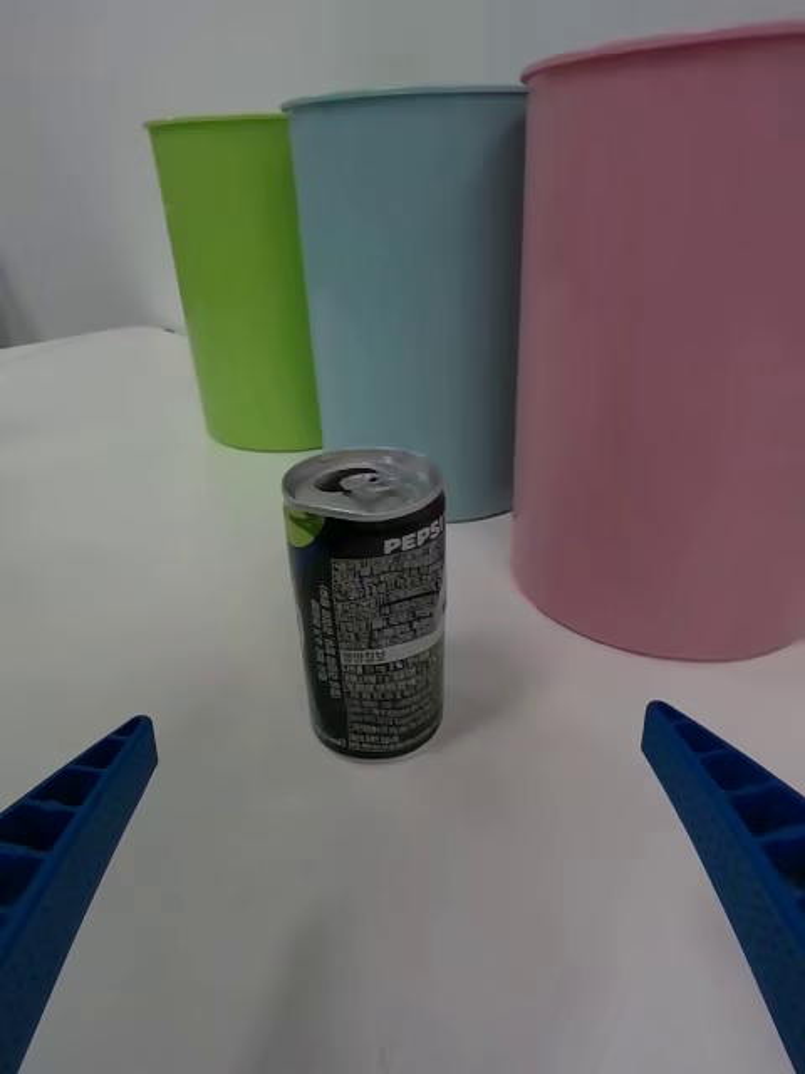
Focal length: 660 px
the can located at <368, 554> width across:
48 mm.
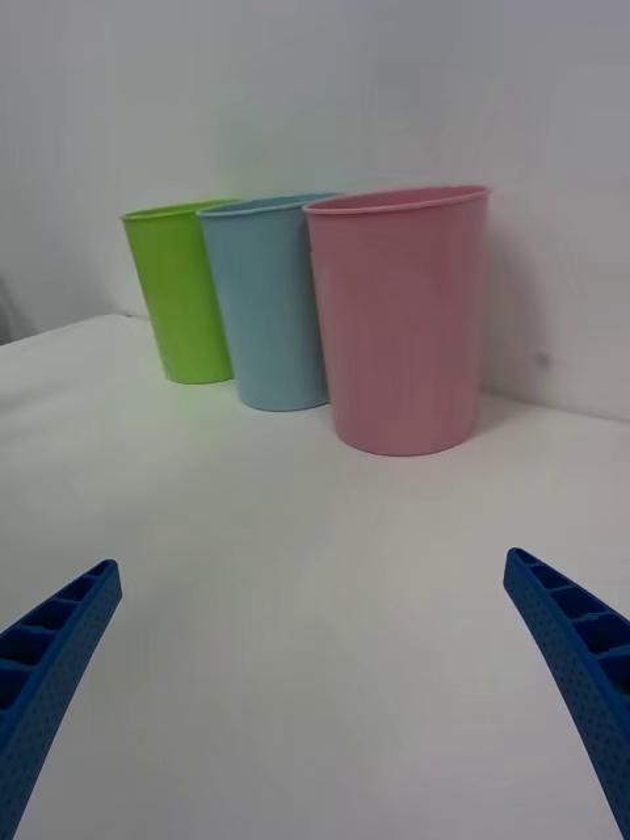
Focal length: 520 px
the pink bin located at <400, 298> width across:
145 mm.
